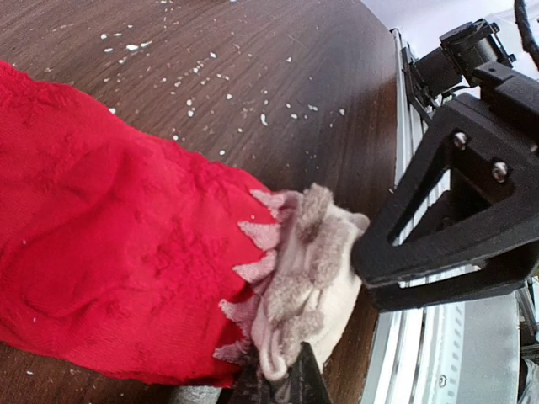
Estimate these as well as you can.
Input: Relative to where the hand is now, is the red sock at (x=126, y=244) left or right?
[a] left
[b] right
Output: a
